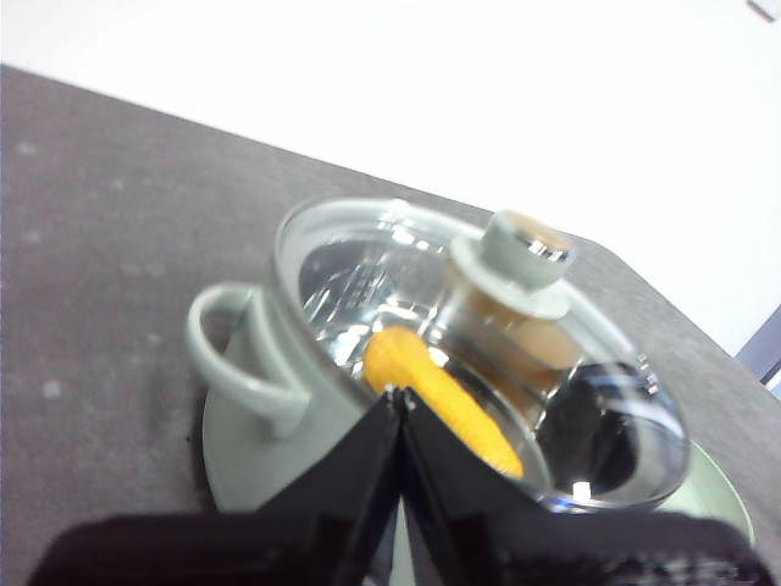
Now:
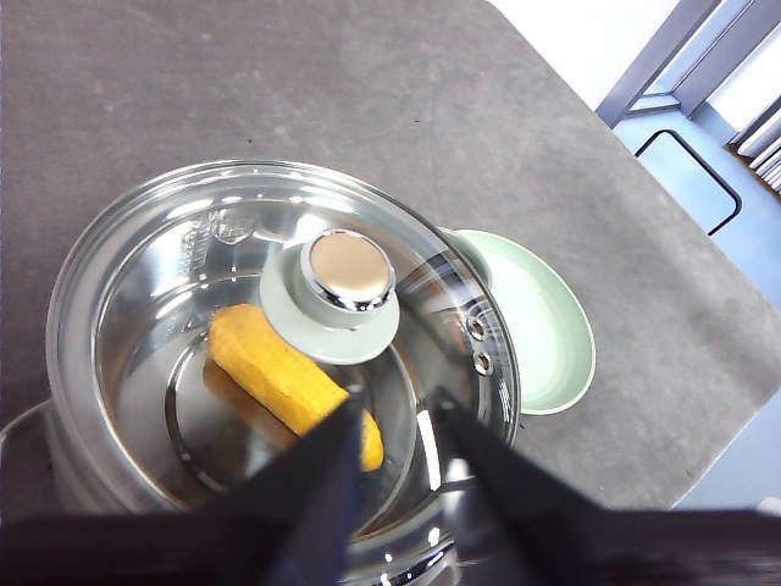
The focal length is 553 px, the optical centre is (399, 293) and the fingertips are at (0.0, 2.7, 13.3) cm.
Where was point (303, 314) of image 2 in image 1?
[491, 269]
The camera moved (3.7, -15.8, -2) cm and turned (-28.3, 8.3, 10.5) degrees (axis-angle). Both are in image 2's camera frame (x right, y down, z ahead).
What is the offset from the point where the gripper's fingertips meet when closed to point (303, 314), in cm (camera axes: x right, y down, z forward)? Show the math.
In image 1: (491, 269)
Lens distortion: small
With the camera's turn undone = (491, 269) rotated by (28.3, -8.3, -10.5) degrees = (382, -45)
Parallax in y = -45 − 314 = -359 px
Pixels from centre = -45 − 293 = -338 px
Depth = (focal length × move down − pixels from centre × move ahead) ÷ parallax = (553 × (-15.8) − (-338) × (-2)) ÷ (-359) = (-8737.4 − 676) ÷ (-359) = -9413.4 ÷ (-359) = 26.2 cm
Right of the camera = (x − centre x) × depth ÷ focal length = (303 − 399) × 26.2 ÷ 553 = -4.5 cm
Down from the camera = (y − centre y) × depth ÷ focal length = (314 − 293) × 26.2 ÷ 553 = 1.0 cm
Offset = (right, down, depth) − fingertips = (-4.5, 1.0, 26.2) − (0.0, 2.7, 13.3) = (-4.5, -1.7, 12.9) cm
If I closed now, would that point be between the fingertips? no
